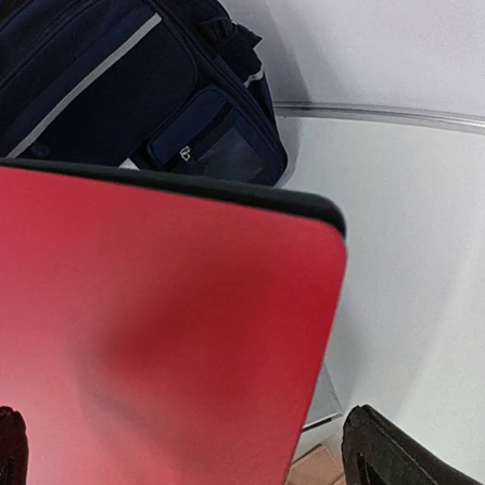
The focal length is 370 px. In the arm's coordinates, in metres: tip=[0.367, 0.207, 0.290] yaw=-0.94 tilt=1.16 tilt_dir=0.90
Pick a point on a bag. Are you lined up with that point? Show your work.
Bag: at (101, 74)
Where the gripper would land, going straight down: (355, 448)
Gap right in the picture ≈ -0.099 m
Gap up in the picture ≈ 0.293 m
Picture right, in the arm's axes = (cos(yaw), sin(yaw)) = (cos(-0.94), sin(-0.94)) = (0.590, -0.808)
Picture up, in the arm's axes = (-sin(yaw), cos(yaw)) = (0.808, 0.590)
Move = gap right × picture right + gap up × picture up = -0.099 × (0.590, -0.808) + 0.293 × (0.808, 0.590) = (0.178, 0.253) m
Target = tip + move = (0.367, 0.207) + (0.178, 0.253) = (0.545, 0.460) m
Length of the move = √(0.178² + 0.253²) = 0.309 m
Lined up (within 0.02 m)? 0.309 ≥ 0.02, so no
